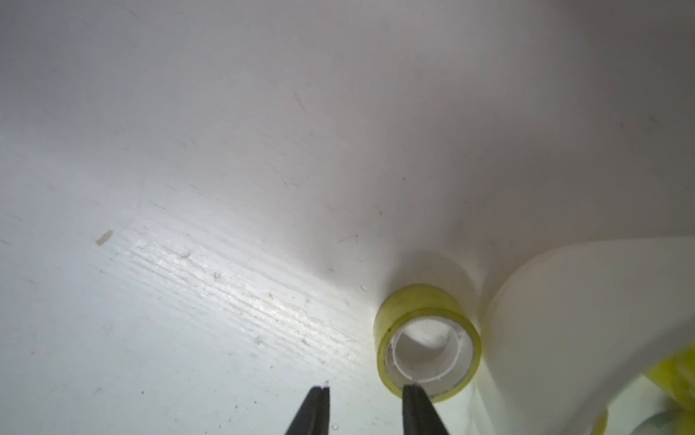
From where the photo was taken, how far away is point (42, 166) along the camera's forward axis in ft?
0.364

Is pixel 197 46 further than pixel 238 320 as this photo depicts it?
No

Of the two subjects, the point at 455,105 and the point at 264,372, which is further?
the point at 264,372

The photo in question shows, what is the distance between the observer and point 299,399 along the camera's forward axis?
13.7cm

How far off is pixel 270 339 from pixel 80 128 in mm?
99

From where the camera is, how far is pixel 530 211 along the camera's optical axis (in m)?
0.119

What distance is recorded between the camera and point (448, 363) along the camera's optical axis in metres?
0.127

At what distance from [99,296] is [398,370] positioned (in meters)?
0.123

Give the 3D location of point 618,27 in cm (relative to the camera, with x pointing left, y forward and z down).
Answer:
(-9.7, 10.4, -6.3)

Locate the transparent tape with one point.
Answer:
(428, 336)

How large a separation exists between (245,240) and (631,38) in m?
0.158

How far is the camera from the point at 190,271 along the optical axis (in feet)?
0.397

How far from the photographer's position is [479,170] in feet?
0.375

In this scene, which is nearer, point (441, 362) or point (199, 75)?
point (199, 75)

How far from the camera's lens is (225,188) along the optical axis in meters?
0.113

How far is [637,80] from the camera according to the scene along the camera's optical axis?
10.8cm

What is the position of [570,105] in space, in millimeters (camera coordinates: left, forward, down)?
(-84, 109, -39)

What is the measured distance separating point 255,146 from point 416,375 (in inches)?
4.26
